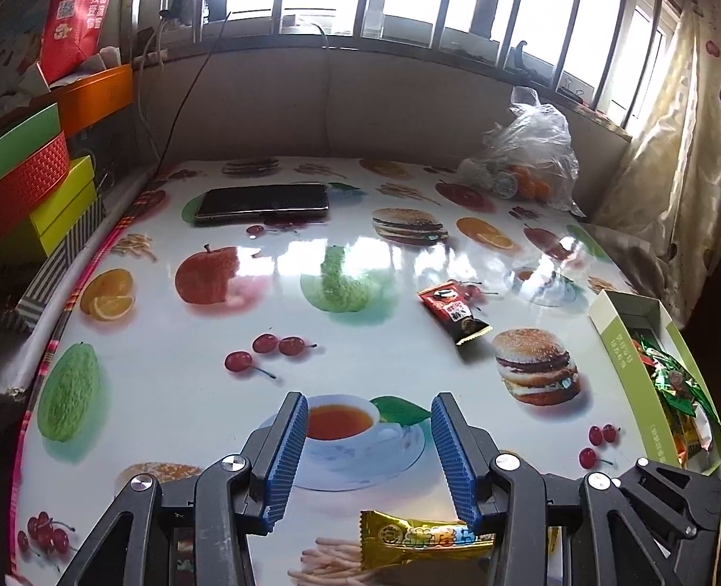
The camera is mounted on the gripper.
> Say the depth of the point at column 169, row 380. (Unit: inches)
7.8 inches
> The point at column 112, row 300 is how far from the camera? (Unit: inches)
9.4 inches
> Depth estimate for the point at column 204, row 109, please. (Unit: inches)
17.0 inches
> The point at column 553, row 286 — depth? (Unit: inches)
13.2 inches
